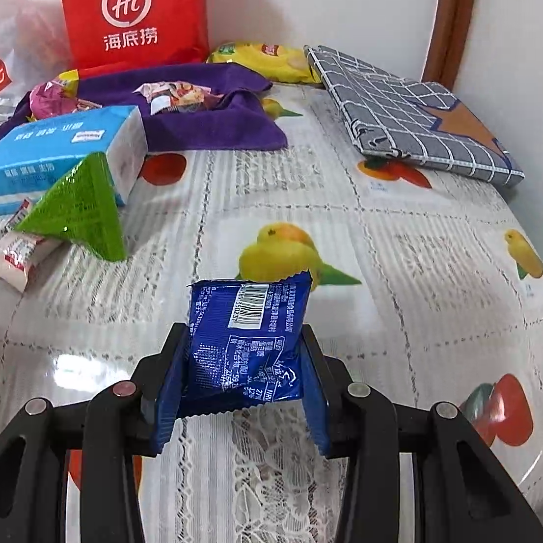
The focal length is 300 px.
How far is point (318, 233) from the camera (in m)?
0.21
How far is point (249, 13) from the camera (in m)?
0.42
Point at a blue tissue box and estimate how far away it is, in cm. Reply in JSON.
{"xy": [38, 152], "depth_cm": 18.9}
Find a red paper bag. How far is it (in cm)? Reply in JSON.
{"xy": [144, 26], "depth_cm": 34.3}
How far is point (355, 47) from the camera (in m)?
0.46
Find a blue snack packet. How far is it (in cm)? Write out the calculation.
Pixel: (245, 325)
Edges: (190, 339), (297, 349)
Span in pixels = sqrt((297 - 190)^2 + (349 - 339)^2) = 107 px
Physical span: about 3.9 cm
Depth = focal length * physical span / span in pixels = 300 * 3.9 / 107 = 10.9 cm
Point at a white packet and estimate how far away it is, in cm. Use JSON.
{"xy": [10, 252], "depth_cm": 16.8}
